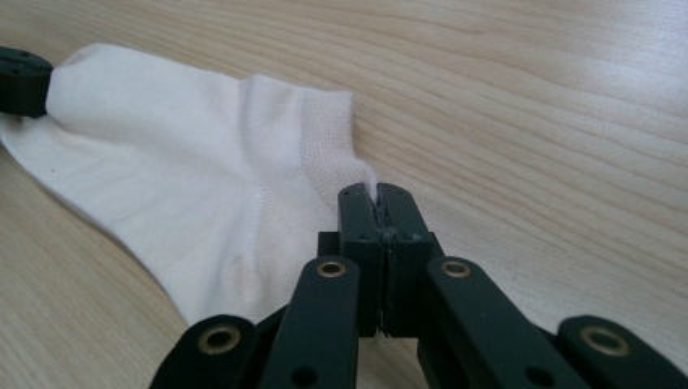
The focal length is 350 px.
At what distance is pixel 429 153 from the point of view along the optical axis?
0.132 metres

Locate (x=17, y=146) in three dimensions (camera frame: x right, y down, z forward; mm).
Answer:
(-153, -22, 164)

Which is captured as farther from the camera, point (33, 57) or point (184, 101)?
point (33, 57)

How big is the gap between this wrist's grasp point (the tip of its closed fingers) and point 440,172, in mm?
33

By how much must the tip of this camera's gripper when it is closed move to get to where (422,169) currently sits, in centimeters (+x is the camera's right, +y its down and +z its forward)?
(2.0, -1.6, 1.7)

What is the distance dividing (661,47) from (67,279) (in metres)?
0.246

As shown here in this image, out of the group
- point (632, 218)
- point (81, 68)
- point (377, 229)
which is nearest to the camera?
point (377, 229)

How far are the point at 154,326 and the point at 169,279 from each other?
26mm

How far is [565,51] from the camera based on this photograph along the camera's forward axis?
14.6cm

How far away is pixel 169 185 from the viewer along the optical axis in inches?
5.01

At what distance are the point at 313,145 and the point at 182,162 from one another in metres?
0.054

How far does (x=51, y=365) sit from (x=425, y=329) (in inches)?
4.90

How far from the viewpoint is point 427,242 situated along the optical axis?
74mm

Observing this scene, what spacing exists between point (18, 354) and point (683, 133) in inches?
9.37

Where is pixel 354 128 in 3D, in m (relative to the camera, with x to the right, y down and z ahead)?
(0.005, -0.027, 0.144)

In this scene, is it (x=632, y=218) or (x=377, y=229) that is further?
(x=632, y=218)

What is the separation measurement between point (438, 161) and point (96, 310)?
5.23 inches

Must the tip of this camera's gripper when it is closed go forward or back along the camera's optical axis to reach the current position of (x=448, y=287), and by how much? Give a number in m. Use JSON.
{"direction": "back", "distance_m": 0.047}

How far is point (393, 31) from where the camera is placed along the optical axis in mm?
170

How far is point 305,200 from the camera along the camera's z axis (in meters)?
0.105

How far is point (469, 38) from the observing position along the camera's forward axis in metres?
0.159

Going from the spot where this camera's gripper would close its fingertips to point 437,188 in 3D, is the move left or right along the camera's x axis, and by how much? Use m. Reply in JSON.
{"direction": "right", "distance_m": 0.024}

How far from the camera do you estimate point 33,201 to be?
6.02 inches

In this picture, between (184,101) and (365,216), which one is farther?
(184,101)

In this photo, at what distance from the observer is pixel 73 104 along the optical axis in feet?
0.514

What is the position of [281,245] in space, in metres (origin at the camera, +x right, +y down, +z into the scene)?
(-0.017, 0.014, 0.098)

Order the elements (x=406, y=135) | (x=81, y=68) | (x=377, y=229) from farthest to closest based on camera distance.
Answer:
(x=81, y=68), (x=406, y=135), (x=377, y=229)
